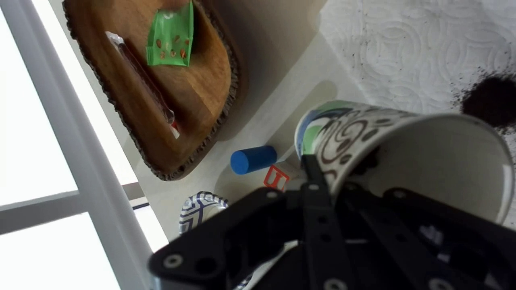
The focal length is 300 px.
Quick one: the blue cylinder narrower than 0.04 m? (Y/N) Y
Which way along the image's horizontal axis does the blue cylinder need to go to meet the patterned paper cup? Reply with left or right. right
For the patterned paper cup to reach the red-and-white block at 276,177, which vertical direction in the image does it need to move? down
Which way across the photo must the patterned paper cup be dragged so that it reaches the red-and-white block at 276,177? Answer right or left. left
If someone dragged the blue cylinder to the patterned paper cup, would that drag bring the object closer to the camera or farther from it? closer
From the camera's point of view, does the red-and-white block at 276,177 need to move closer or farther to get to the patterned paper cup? closer
